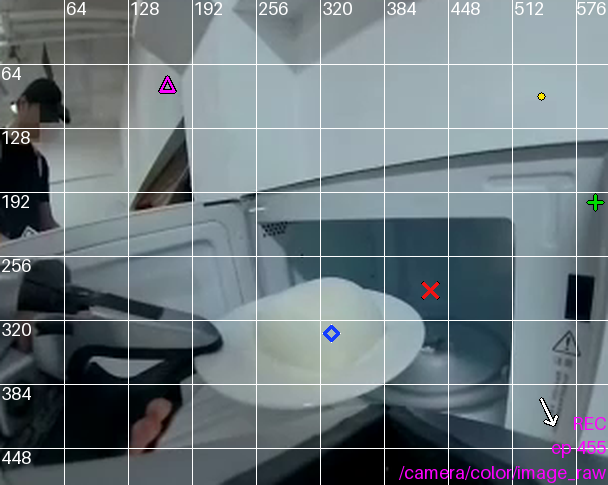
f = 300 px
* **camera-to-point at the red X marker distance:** 0.444 meters
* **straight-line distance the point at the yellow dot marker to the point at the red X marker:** 0.331 meters
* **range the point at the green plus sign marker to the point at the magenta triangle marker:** 1.724 meters
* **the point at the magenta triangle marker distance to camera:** 1.407 meters
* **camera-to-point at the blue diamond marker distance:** 0.164 meters
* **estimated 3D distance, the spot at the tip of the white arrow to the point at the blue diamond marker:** 0.132 meters
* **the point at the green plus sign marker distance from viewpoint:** 0.079 meters
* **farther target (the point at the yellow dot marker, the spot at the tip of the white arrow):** The point at the yellow dot marker
